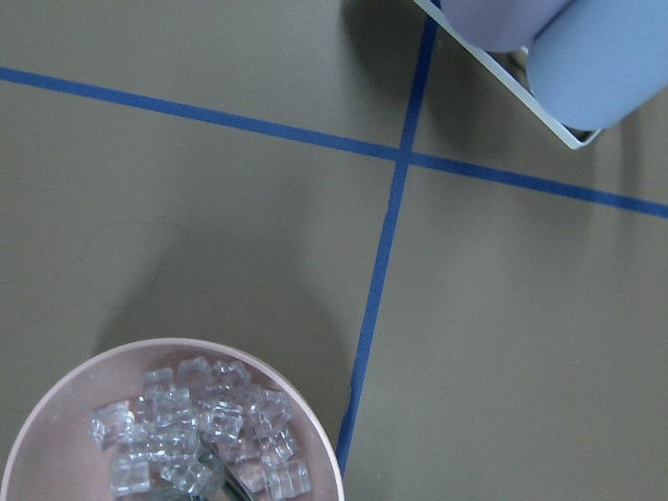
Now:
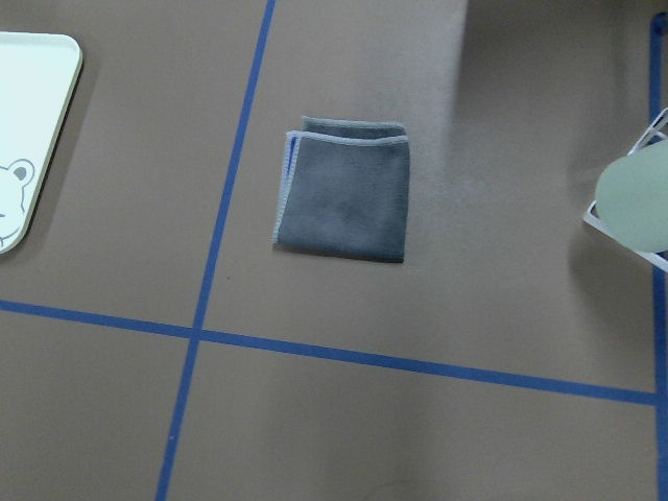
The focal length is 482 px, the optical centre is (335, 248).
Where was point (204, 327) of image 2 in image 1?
out of view
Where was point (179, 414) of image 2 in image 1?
out of view
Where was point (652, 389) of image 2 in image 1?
[397, 145]
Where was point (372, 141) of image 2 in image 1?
out of view
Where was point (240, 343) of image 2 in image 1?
out of view
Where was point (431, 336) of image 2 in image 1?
[181, 75]
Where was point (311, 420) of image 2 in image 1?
[42, 156]
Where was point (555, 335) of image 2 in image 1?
[313, 82]
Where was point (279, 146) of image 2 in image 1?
out of view
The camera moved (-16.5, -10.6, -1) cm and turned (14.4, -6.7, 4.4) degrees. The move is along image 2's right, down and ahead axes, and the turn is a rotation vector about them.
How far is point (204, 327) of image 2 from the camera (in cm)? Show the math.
Match in image 1: out of view, so can't triangulate
Estimated depth ≈ 45.5 cm
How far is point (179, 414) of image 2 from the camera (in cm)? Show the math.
Match in image 1: out of view, so can't triangulate
Estimated depth ≈ 43.6 cm
